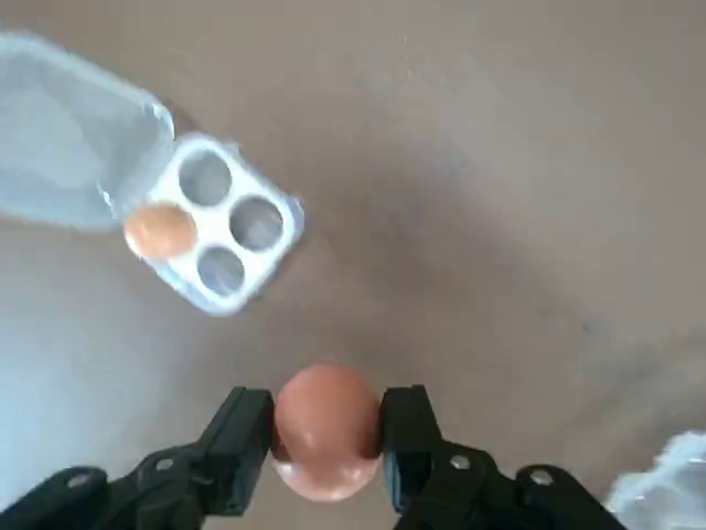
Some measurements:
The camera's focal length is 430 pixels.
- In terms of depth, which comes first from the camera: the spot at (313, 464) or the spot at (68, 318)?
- the spot at (313, 464)
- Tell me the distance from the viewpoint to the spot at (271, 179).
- around 31.5cm
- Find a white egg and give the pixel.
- not in frame
